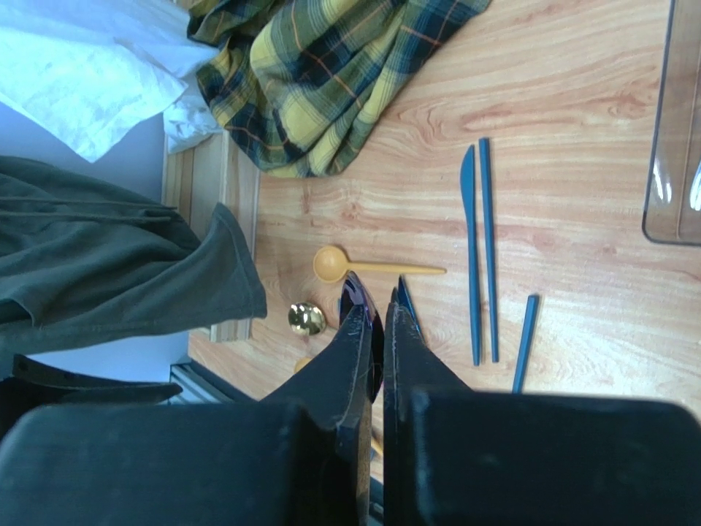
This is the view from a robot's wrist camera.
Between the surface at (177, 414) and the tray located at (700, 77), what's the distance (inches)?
around 14.1 inches
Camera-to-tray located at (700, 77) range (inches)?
around 10.9 inches
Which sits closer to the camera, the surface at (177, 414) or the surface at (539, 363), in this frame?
the surface at (177, 414)
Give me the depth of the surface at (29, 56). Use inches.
around 17.8 inches
